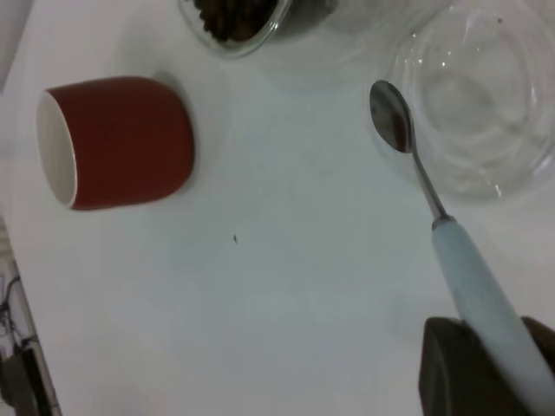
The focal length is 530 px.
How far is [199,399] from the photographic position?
0.470 metres

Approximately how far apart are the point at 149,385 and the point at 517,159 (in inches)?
18.04

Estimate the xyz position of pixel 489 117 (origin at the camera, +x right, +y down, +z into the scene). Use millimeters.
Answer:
(88, -39, 216)

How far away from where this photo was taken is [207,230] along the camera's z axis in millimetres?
402

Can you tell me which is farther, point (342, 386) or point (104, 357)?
point (104, 357)

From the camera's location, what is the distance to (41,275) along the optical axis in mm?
804

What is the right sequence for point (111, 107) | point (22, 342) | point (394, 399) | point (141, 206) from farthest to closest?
point (22, 342) > point (141, 206) > point (111, 107) > point (394, 399)

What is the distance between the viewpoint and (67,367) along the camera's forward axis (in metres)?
0.796

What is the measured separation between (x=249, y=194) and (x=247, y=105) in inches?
2.31

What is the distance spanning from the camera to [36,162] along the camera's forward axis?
70.6cm

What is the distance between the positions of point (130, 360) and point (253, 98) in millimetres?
375

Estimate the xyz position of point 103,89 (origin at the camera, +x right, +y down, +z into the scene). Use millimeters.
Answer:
(-116, -84, 362)

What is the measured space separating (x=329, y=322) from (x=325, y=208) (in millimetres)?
70

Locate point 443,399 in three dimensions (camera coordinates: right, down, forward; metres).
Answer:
(0.030, 0.033, 0.094)

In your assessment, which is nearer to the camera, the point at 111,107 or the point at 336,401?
the point at 336,401

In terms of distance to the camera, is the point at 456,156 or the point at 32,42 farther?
the point at 32,42

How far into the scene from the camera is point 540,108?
0.200 meters

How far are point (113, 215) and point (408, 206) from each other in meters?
0.366

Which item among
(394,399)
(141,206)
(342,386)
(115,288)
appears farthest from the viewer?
(115,288)

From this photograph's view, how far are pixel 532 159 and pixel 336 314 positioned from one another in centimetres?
14.5

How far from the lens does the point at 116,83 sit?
37.3 centimetres

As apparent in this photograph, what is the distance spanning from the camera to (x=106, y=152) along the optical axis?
34.4cm

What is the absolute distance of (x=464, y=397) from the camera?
0.091 metres
